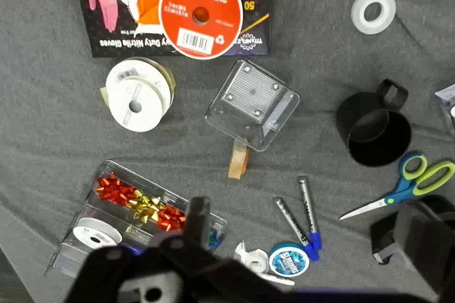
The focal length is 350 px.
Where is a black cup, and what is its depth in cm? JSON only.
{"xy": [373, 127], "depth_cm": 54.9}
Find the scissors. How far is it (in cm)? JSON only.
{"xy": [407, 189], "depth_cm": 61.4}
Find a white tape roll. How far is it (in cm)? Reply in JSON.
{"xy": [373, 27], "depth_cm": 48.3}
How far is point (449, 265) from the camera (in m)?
0.124
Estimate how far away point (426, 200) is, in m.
0.628
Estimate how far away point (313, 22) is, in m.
0.498
